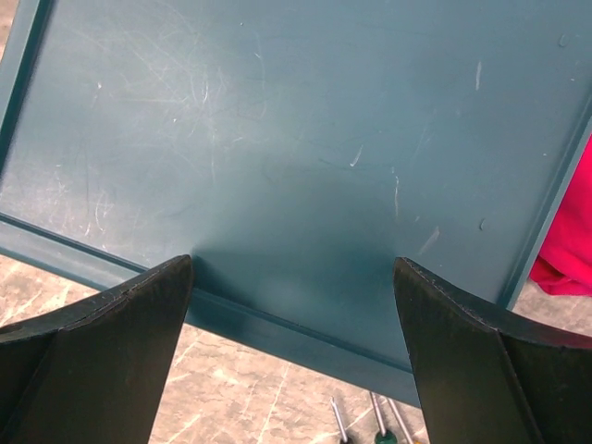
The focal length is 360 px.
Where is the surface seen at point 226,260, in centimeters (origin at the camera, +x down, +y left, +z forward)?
(1.7, 3.3, 15.4)

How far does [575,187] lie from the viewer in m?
0.240

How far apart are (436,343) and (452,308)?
0.055ft

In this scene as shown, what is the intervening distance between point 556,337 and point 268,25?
0.141 m

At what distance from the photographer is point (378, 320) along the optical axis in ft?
0.513

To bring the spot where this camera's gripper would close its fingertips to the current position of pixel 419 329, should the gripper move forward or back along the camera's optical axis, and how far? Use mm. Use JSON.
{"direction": "back", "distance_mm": 33}

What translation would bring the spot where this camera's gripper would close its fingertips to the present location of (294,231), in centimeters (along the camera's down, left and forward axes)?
(-1.4, -0.2, 0.4)

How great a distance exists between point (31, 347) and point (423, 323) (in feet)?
0.324

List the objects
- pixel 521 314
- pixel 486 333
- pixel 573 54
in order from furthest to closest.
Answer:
1. pixel 521 314
2. pixel 573 54
3. pixel 486 333

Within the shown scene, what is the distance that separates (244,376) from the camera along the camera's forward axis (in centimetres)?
32.5

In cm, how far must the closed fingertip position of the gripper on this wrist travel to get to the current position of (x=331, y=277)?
1.9

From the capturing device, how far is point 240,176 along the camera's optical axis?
0.496ft

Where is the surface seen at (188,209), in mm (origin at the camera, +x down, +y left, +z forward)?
(-4, 48, 152)

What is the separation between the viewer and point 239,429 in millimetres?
330

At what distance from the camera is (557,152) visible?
0.149 metres

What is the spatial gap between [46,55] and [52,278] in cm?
23.8

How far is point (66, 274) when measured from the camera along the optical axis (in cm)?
15.2

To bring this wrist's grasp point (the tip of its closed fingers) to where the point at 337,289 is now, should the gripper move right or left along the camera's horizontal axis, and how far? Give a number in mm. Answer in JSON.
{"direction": "right", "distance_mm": 20}

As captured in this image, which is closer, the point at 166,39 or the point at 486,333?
the point at 486,333

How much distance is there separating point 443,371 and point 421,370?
0.063ft

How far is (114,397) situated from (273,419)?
27.6 cm

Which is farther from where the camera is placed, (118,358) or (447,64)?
(447,64)

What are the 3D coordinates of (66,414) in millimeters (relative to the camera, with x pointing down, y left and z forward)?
(40, 48, 73)

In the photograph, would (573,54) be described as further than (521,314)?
No

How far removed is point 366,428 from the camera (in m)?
0.330

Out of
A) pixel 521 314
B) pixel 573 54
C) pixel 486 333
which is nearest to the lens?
pixel 486 333

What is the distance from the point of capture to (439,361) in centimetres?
9.9
